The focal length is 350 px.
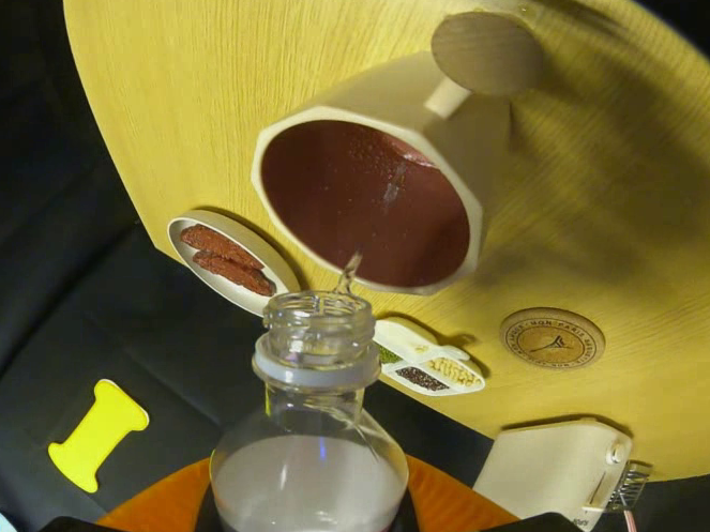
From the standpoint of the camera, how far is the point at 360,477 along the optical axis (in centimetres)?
7.7

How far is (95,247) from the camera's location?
740mm

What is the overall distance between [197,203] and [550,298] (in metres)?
0.388

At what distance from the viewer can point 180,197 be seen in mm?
395

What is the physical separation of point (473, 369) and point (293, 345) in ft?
1.076

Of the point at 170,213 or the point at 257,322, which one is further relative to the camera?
the point at 257,322

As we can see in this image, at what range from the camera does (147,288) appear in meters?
0.756

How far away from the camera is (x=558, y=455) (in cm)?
31.1

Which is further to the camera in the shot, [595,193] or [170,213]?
[170,213]

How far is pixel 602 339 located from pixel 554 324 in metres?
0.049

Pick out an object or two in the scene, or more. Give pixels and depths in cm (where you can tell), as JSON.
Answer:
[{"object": "thin trickle", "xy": [351, 269], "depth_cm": 13.4}, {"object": "yellow table", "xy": [634, 185]}, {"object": "white boxy appliance", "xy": [559, 471], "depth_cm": 28.6}, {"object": "clear plastic bottle", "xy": [308, 473]}, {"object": "cream cup", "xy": [367, 200], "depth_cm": 15.5}, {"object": "round wooden disc", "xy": [486, 54]}]

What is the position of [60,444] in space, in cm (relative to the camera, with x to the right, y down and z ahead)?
(-68.5, 45.5, 49.3)

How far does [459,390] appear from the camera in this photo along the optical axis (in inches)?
16.12

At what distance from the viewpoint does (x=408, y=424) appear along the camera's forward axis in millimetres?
611

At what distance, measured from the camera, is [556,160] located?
0.160m

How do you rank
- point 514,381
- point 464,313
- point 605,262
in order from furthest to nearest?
point 514,381
point 464,313
point 605,262

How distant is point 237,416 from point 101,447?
34.9cm

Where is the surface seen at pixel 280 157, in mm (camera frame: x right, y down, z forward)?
(-24, -43, 114)
